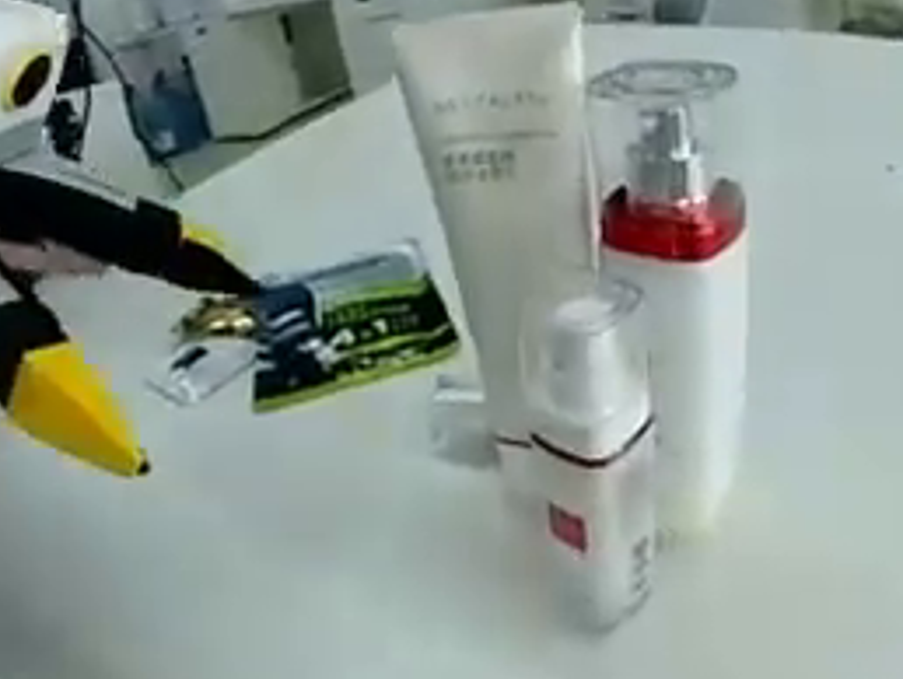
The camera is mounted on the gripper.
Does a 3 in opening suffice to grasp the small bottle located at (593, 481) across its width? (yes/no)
yes
